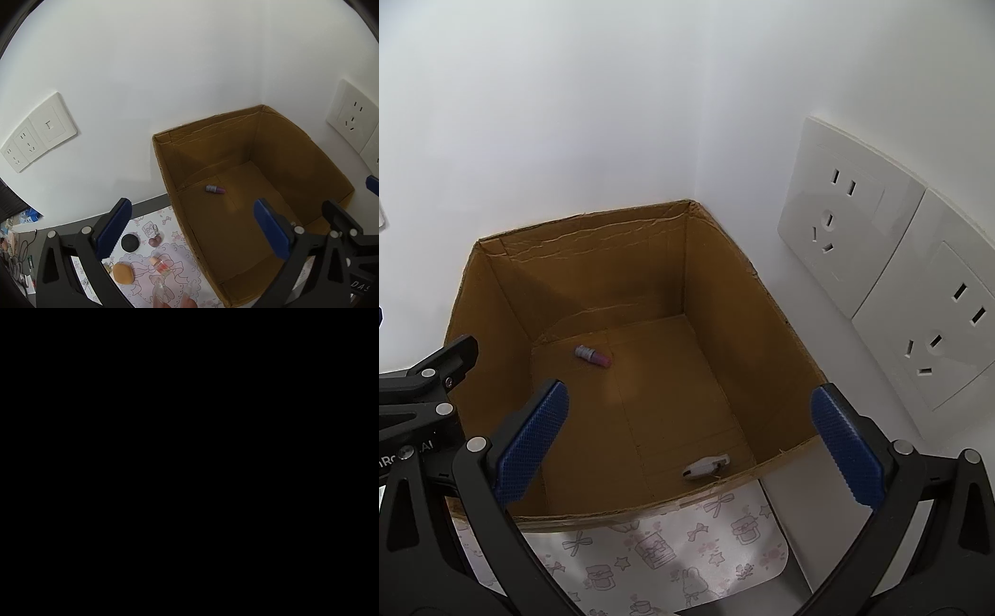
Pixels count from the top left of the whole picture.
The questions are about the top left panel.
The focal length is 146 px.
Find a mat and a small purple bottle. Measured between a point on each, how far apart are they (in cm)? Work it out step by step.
Mat: pixel (166, 220), depth ≈ 36.1 cm
Small purple bottle: pixel (215, 189), depth ≈ 38.0 cm
Difference in the image plane ≈ 15.7 cm
Depth difference = 38.0 - 36.1 = 1.9 cm
Distance = sqrt(difference in the image plane^2 + depth difference^2) = sqrt(15.7^2 + 1.9^2) = 15.8 cm
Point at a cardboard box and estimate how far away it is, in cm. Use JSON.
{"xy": [272, 147], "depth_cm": 32.9}
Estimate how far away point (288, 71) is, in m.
0.201
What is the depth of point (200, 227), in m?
0.329
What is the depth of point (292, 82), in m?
0.203
